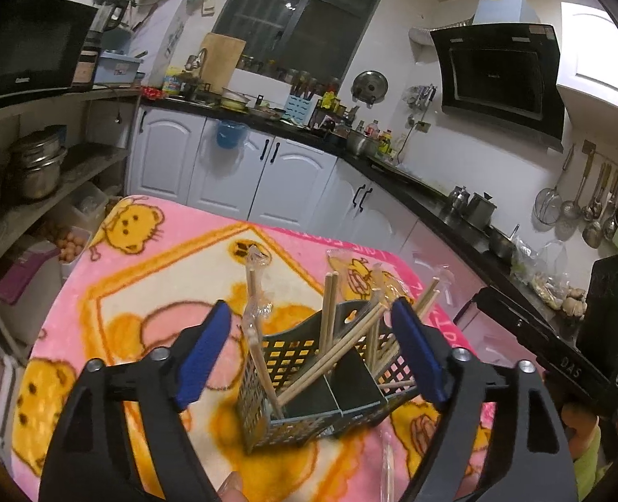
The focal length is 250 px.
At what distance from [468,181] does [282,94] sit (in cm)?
143.4

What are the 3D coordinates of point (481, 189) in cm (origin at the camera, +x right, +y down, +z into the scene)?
(92.8, -32.2, 108.6)

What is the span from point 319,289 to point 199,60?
152.1 centimetres

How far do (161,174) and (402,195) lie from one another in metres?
1.308

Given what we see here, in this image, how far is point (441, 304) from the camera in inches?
26.06

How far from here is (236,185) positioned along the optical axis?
143.3 cm

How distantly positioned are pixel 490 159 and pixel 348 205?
2.804ft

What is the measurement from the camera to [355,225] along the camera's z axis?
3.935 ft

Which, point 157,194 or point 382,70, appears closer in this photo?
point 157,194

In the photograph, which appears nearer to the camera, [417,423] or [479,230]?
[417,423]

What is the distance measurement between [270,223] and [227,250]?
118.2 cm

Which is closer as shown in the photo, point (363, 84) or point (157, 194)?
point (157, 194)

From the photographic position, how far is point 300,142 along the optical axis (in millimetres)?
1370

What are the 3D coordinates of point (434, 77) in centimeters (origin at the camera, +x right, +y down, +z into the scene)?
(99.2, -135.0, 144.6)

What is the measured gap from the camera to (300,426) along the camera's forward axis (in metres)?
0.168

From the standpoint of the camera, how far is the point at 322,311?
0.651 feet

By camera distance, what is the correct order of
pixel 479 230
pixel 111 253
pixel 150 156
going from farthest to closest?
pixel 150 156, pixel 479 230, pixel 111 253

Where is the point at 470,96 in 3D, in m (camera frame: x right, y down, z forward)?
(0.935, -0.879, 1.016)

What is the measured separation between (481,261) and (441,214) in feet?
0.984

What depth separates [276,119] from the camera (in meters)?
1.511

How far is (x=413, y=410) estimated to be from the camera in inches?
11.65

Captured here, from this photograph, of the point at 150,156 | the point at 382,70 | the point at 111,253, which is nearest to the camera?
the point at 111,253

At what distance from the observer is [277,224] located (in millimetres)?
1652
